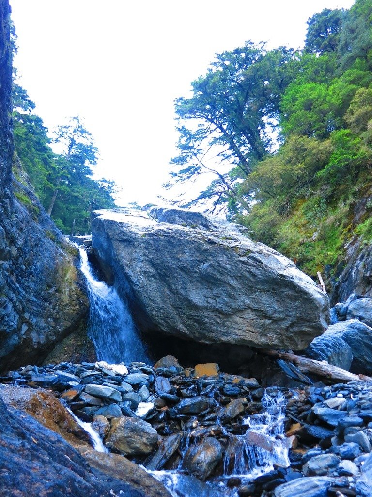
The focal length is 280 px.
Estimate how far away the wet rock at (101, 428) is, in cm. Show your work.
Opposite edges: (93, 417), (107, 432)
Physical size ≈ 31.1 cm
Size in the image = √((107 - 93)² + (432 - 417)²) = 21 px
Distance = focal length × physical size / size in the image = 280 × 31.1 / 21 = 414.7 cm
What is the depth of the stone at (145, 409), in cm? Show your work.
Opposite edges: (136, 408), (153, 408)
Physical size ≈ 30.7 cm
Size in the image = 153 - 136 = 17 px
Distance = focal length × physical size / size in the image = 280 × 30.7 / 17 = 505.6 cm
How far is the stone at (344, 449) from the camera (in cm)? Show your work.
Opposite edges: (331, 449), (360, 449)
Physical size ≈ 38.1 cm
Size in the image = 360 - 331 = 29 px
Distance = focal length × physical size / size in the image = 280 × 38.1 / 29 = 367.9 cm
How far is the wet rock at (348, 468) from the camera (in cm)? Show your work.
Opposite edges: (337, 468), (359, 468)
Physical size ≈ 25.5 cm
Size in the image = 359 - 337 = 22 px
Distance = focal length × physical size / size in the image = 280 × 25.5 / 22 = 324.5 cm
